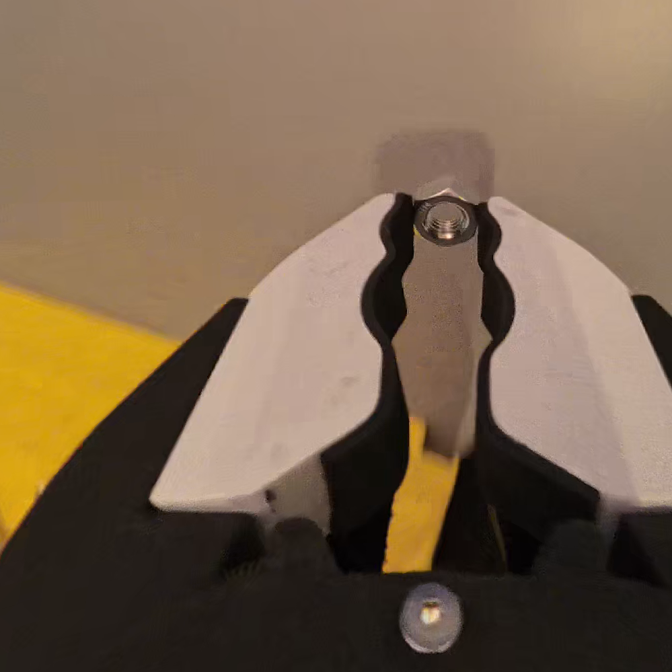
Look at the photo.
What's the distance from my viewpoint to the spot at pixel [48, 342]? approx. 28.2 cm
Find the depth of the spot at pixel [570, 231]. approx. 20.7 cm
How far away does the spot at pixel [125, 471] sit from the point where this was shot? approx. 7.8 cm
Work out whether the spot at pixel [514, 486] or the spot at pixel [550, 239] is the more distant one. the spot at pixel [550, 239]
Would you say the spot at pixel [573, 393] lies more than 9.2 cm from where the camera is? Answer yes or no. no
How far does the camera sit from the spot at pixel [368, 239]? approx. 10.9 cm
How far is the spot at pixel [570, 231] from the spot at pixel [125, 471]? approx. 18.8 cm
